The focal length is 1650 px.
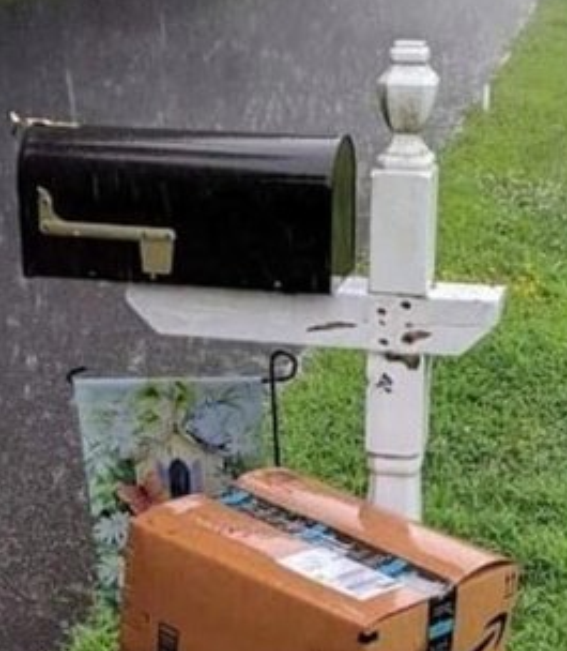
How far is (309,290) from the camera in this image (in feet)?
9.06

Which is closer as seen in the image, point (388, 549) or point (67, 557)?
point (388, 549)

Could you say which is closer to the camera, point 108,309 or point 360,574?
point 360,574

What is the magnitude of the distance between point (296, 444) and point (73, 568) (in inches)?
36.6

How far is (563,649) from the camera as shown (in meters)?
3.73

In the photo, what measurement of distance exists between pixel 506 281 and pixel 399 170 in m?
3.99

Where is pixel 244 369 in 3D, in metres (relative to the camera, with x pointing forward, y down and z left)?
(5.79, 0.15, 0.14)

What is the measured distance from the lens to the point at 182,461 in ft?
10.4

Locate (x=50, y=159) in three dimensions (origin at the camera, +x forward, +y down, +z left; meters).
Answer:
(2.80, -0.28, 0.40)

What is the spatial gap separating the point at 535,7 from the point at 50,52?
22.2ft

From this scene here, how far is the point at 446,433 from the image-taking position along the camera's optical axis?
506 centimetres

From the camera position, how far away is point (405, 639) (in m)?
2.34

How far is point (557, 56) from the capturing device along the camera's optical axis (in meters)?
14.0

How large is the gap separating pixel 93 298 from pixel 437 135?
4354 millimetres

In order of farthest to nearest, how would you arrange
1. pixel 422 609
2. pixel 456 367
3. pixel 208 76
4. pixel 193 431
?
1. pixel 208 76
2. pixel 456 367
3. pixel 193 431
4. pixel 422 609

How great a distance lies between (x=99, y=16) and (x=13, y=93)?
5604 mm

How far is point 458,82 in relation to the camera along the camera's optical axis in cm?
1298

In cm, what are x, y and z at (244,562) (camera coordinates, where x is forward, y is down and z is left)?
(244, 35, 6)

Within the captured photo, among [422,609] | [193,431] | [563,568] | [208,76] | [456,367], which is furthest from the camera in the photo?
[208,76]

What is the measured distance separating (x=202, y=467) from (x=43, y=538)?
1.29 meters

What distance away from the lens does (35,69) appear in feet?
42.0

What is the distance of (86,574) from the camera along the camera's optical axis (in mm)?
4128

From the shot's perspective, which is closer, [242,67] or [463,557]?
[463,557]
